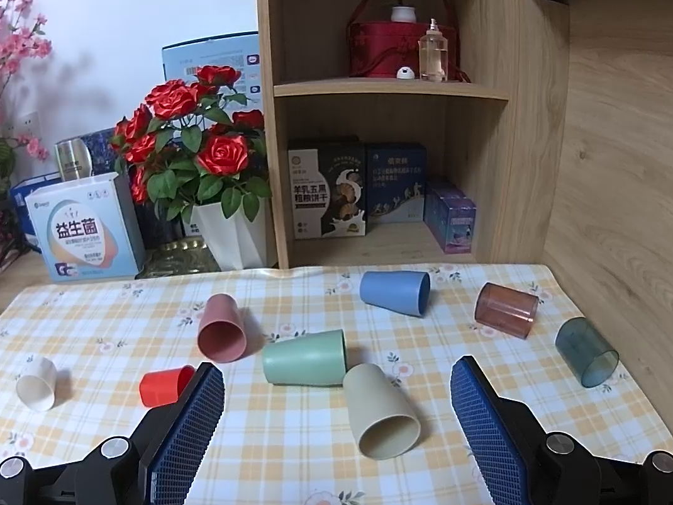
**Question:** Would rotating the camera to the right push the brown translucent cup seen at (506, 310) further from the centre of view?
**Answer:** No.

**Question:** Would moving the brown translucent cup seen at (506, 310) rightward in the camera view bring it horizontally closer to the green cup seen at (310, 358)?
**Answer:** No.

